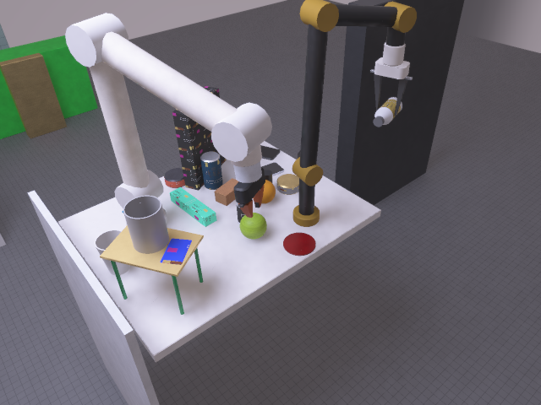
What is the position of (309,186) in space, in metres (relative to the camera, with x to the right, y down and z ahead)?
(0.116, -0.046, 1.330)

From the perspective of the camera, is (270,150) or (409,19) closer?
(409,19)

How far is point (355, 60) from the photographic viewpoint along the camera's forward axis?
6.856 ft

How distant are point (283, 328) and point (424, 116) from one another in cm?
151.1

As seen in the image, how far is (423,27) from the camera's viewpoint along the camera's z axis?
7.356 feet

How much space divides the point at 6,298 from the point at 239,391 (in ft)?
4.307

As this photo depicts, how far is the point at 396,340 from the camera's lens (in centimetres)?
201.2

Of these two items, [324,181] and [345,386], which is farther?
[345,386]

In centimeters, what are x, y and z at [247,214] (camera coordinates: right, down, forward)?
(-5.7, 3.0, 110.9)

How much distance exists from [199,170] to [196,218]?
19.7 centimetres

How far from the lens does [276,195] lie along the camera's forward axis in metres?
1.543

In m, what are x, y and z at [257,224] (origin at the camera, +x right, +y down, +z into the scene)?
(-0.039, 0.064, 1.324)

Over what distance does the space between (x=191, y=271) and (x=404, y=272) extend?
1412 mm

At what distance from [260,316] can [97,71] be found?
55.30 inches

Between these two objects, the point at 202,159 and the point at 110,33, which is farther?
the point at 202,159

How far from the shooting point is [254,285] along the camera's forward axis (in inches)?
48.16

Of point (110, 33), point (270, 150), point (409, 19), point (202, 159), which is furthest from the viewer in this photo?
point (270, 150)

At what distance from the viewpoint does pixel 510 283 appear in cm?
225.3

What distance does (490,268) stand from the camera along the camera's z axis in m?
2.338

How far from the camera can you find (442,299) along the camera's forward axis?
2.185 meters

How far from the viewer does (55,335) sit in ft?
6.835

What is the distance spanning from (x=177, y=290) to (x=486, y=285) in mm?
1756

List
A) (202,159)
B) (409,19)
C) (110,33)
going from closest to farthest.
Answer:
(110,33) → (409,19) → (202,159)
